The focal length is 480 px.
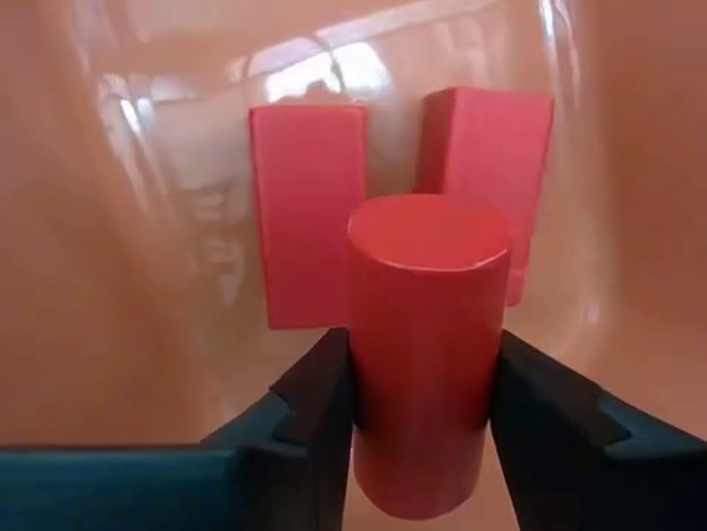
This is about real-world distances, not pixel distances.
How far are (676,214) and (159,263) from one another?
0.15 m

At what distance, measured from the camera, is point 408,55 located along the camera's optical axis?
0.482 ft

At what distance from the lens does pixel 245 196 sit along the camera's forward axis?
0.15m

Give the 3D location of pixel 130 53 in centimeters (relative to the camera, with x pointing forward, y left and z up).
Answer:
(13.8, 6.4, 6.0)

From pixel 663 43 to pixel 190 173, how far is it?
0.462ft

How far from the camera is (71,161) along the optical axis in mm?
133

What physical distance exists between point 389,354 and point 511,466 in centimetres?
3.1

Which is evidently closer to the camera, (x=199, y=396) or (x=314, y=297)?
(x=314, y=297)

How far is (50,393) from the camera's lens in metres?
0.11

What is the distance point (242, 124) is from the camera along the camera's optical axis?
0.480 ft

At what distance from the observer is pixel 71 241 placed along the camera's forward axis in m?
0.13

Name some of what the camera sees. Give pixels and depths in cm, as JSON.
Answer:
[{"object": "red cylinder block", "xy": [424, 347], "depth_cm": 7.7}]

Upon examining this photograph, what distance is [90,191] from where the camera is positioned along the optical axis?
0.14 meters

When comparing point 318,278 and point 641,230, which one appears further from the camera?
point 641,230

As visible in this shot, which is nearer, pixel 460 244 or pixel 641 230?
pixel 460 244

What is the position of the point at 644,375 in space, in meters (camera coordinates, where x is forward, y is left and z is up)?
(0.154, -0.097, -0.037)

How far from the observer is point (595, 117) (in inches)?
5.97

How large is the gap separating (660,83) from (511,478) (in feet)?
0.37
